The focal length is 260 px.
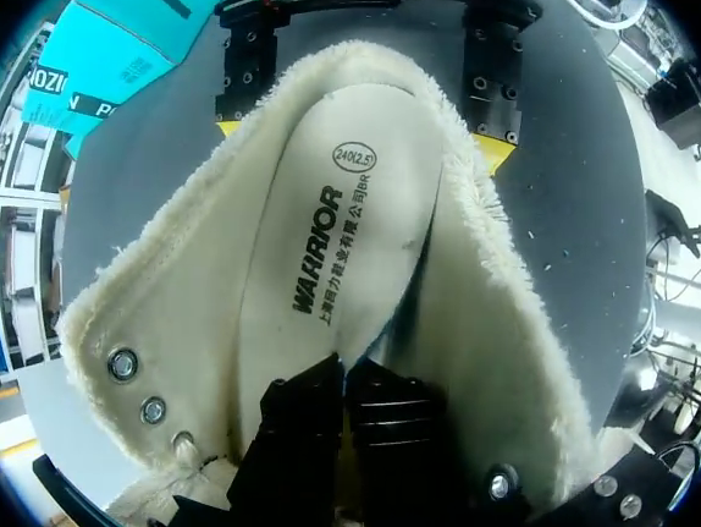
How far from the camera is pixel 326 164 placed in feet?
0.305

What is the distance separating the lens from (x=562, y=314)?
0.312 ft

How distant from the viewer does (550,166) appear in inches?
3.71

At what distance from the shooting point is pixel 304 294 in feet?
0.322

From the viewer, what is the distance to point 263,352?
0.099m

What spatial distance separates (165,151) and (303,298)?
165 millimetres

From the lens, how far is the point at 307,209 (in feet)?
0.314

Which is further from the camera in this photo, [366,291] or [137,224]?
[137,224]

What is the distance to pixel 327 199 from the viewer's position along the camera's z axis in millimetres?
94

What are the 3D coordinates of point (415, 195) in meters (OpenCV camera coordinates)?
(0.024, -0.025, 0.089)

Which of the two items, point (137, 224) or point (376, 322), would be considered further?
point (137, 224)

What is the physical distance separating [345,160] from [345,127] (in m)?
0.014

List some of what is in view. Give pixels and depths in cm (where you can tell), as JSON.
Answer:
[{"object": "shoe", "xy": [519, 320]}, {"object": "pale printed insole", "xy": [337, 208], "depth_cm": 9.4}, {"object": "teal shoebox", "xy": [117, 38]}, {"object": "dark counter", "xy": [581, 208]}]

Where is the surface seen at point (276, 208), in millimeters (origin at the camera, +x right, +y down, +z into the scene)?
(-29, -21, 96)

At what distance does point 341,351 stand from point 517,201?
10.3 centimetres

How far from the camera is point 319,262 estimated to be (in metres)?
0.097

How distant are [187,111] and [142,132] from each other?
7.0 centimetres
